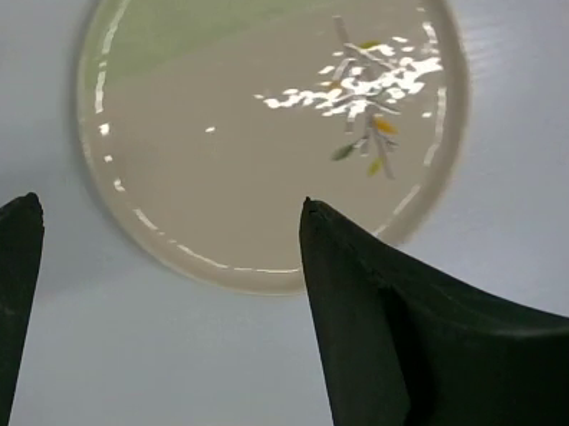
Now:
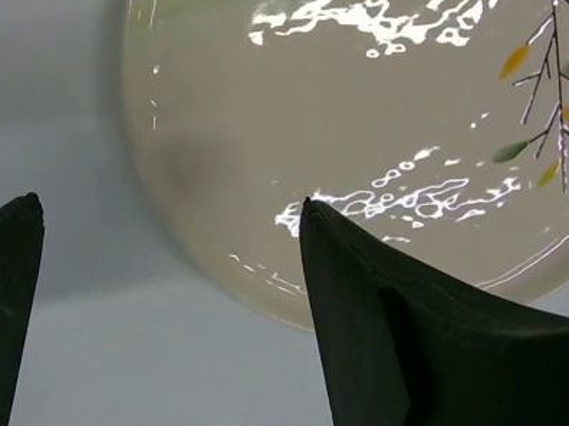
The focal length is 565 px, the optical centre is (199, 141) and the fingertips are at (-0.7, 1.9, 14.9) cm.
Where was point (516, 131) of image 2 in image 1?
[344, 137]
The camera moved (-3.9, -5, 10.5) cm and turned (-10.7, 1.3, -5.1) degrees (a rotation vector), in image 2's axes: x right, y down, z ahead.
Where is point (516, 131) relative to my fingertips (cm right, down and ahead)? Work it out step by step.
Same point in image 1: (344, 137)
Lens distortion: small
Corrected for the turn = (344, 137) rotated by (10.7, -1.3, 5.1) degrees = (337, 43)
Parallax in x = 337 − 516 = -179 px
Pixels from centre = 337 − 199 = 138 px
Depth = (focal length × move right − pixels from centre × move ahead) ÷ parallax = (565 × (-3.9) − 138 × 10.5) ÷ (-179) = (-2203.5 − 1449) ÷ (-179) = -3652.5 ÷ (-179) = 20.4 cm
Right of the camera ≈ 11.6 cm
Down from the camera ≈ -0.4 cm
Offset = (right, down, depth) − fingertips = (11.6, -0.4, 20.4) − (-0.7, 1.9, 14.9) = (12.3, -2.3, 5.5) cm
Would the fingertips close on that exact spot? no
